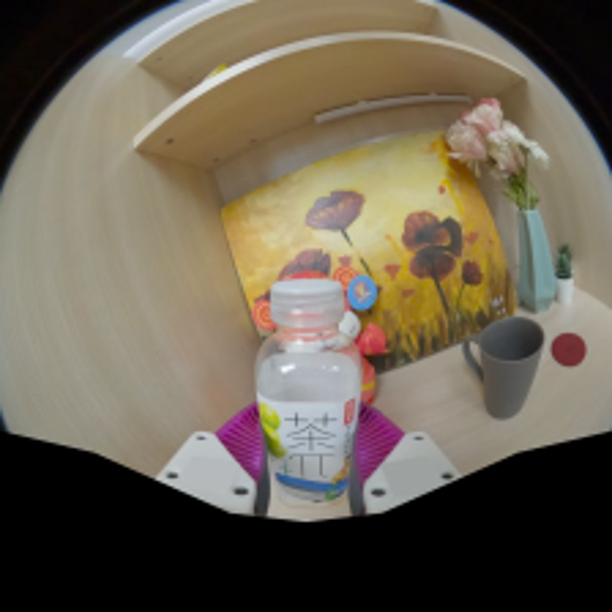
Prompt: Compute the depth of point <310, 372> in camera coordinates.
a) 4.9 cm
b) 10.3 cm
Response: b) 10.3 cm

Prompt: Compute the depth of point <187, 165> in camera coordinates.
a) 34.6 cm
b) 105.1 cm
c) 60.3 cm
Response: a) 34.6 cm

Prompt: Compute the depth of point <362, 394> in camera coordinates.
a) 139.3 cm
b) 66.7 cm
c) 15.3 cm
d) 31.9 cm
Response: d) 31.9 cm

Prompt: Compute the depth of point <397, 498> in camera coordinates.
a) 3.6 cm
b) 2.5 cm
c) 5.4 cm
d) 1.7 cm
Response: c) 5.4 cm

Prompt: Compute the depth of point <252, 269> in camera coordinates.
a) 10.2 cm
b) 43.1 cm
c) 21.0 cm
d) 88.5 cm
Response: b) 43.1 cm

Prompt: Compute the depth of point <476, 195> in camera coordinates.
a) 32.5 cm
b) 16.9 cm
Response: a) 32.5 cm

